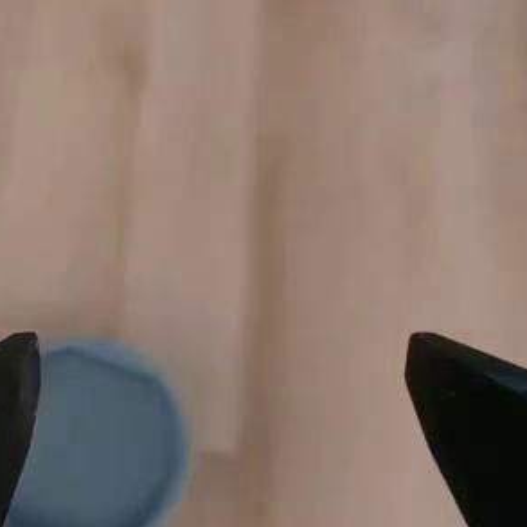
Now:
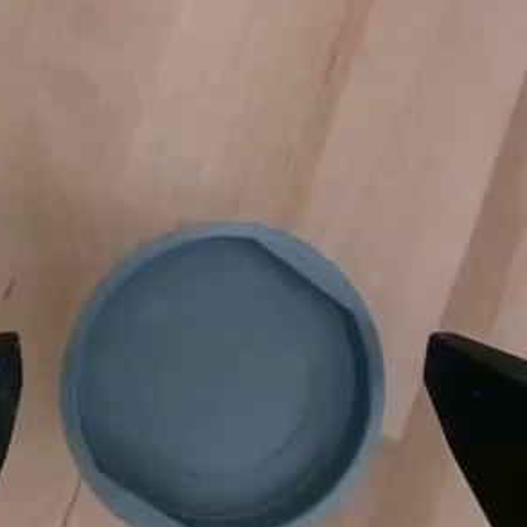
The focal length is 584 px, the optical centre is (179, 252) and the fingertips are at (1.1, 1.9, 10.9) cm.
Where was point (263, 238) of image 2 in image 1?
[79, 343]
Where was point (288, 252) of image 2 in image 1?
[100, 351]
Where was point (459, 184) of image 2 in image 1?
[225, 265]
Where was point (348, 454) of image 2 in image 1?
[167, 481]
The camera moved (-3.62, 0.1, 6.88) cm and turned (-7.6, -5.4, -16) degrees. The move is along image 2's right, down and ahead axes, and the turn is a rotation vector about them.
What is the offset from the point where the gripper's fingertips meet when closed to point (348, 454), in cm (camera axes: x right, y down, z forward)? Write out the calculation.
Match in image 1: (167, 481)
Lens distortion: small
Corrected for the turn = (167, 481) rotated by (7.6, 5.4, 16) degrees = (171, 392)
Disparity in x = 171 - 348 = -177 px
Pixels from centre = 171 - 179 = -8 px
Depth = (focal length * move right - pixels from centre * move ahead) / disparity = (584 * (-3.62) - (-8) * 6.88) / (-177) = (-2114.08 - (-55.04)) / (-177) = -2059.04 / (-177) = 11.6 cm
Right of the camera = (x - centre x) * depth / focal length = (348 - 179) * 11.6 / 584 = 3.4 cm
Down from the camera = (y - centre y) * depth / focal length = (454 - 252) * 11.6 / 584 = 4.0 cm
Offset = (right, down, depth) - fingertips = (3.4, 4.0, 11.6) - (1.1, 1.9, 10.9) = (2.3, 2.1, 0.7) cm
Between the fingers? no
